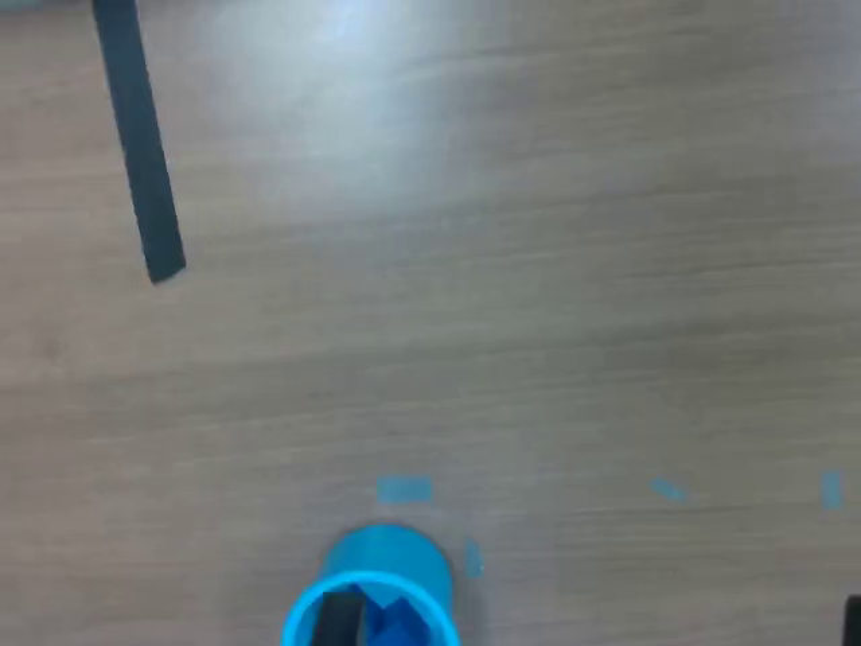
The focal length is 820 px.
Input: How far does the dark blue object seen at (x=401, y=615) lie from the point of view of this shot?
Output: 51.6 cm.
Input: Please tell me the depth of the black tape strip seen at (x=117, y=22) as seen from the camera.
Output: 45.1 cm.
